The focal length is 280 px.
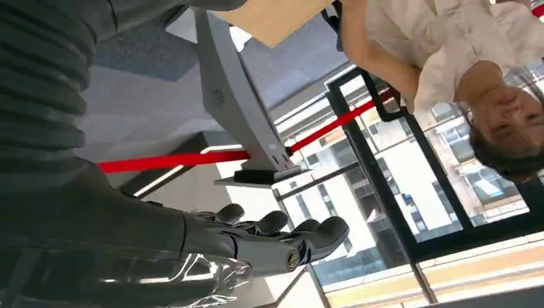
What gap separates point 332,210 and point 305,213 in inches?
15.62

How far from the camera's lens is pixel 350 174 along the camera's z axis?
363.1 cm

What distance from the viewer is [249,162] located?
1314 millimetres

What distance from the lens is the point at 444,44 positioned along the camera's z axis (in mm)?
760

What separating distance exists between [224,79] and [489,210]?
301.7 cm

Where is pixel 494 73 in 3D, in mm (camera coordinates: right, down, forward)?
(617, -230, 764)

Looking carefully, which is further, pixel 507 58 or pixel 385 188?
pixel 385 188

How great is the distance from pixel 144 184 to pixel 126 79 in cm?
239.3

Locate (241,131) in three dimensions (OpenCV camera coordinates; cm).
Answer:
(-14.7, -11.5, 132.0)

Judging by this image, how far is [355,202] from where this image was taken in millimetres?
3615

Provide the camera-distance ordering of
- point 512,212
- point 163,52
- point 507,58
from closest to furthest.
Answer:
1. point 507,58
2. point 163,52
3. point 512,212

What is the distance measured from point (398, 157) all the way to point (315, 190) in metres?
1.169

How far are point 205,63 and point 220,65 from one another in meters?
0.098

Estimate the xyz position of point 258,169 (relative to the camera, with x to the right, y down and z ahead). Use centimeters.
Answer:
(-6.4, 6.3, 129.3)

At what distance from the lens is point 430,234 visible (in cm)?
309.0

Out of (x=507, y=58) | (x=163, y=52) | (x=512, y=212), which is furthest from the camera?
(x=512, y=212)

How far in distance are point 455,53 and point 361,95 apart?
9.474 ft

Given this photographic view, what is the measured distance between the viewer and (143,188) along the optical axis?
380.8cm

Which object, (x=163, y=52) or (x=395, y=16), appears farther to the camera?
(x=163, y=52)

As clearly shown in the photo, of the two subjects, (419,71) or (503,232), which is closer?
(419,71)

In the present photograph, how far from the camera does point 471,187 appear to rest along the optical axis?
9.490ft

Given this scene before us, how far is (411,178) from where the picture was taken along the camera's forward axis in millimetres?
3176

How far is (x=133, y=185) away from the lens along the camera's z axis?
3.920 m
